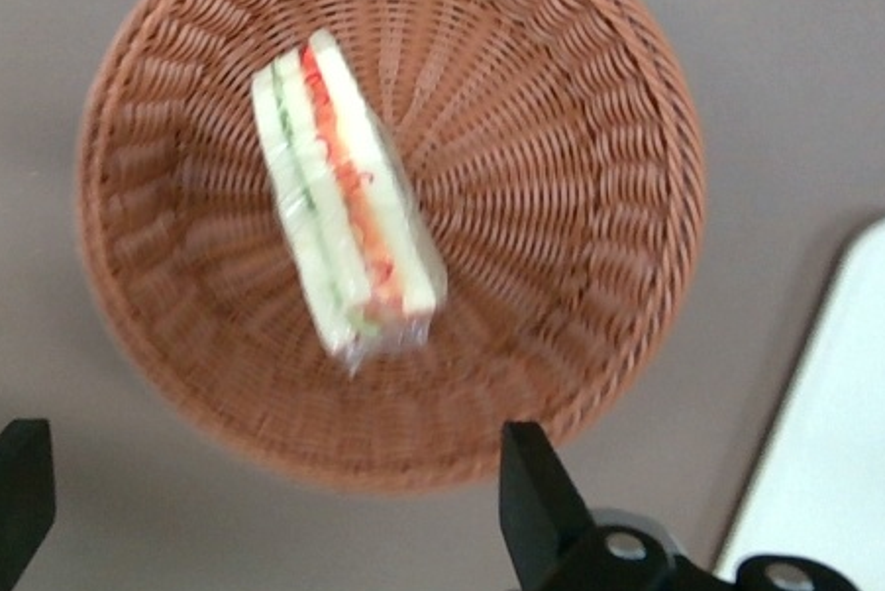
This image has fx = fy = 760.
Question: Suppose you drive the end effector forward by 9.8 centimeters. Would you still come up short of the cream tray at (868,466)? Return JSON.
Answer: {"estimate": true}

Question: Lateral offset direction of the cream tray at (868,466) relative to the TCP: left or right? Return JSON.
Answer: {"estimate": "right"}

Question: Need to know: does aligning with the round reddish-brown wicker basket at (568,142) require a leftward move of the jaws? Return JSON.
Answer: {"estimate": false}

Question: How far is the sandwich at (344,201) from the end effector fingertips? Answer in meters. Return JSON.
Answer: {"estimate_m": 0.154}

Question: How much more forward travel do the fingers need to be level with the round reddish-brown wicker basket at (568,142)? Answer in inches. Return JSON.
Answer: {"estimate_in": 9.1}

